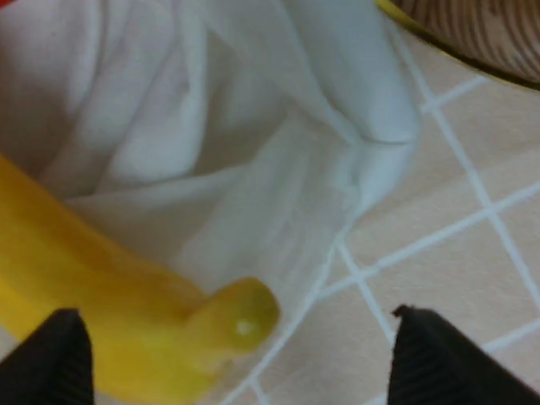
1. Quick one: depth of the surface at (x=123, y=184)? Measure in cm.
20.6 cm.
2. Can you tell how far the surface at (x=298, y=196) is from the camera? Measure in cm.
18.3 cm.
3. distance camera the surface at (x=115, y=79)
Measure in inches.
8.5 in.
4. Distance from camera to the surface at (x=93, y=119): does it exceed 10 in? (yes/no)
No.
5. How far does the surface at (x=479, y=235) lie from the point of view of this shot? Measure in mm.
233 mm.
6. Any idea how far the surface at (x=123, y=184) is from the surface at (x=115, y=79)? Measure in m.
0.034 m.
